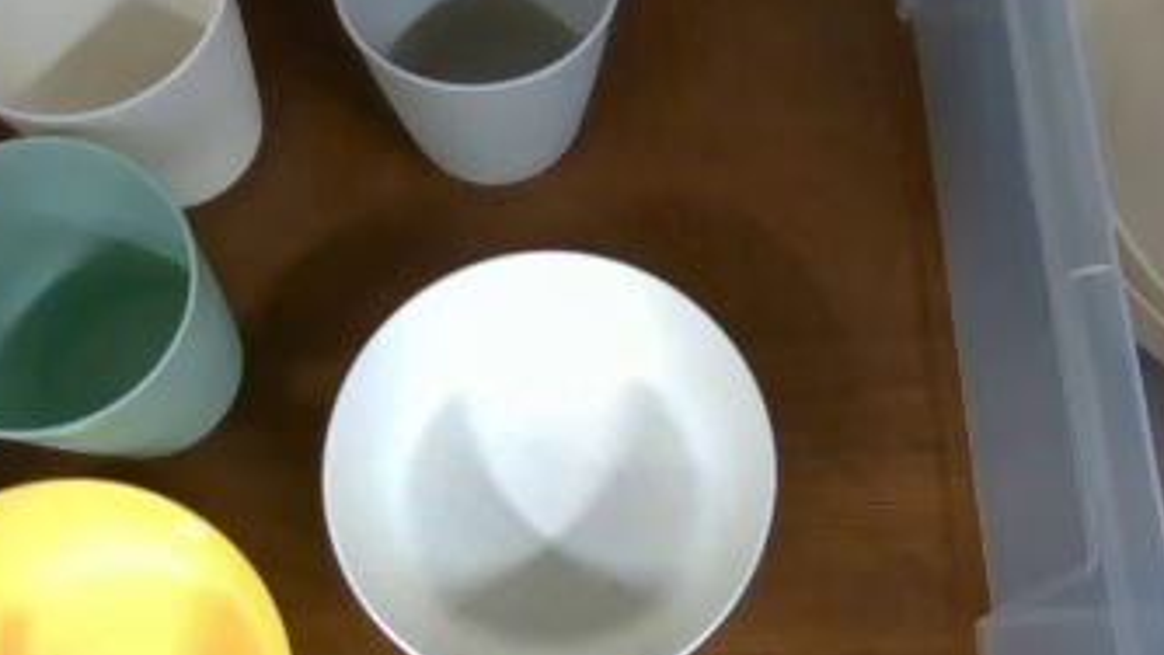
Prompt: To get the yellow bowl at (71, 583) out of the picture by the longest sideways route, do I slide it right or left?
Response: Right

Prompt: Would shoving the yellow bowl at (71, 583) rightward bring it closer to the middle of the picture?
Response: Yes

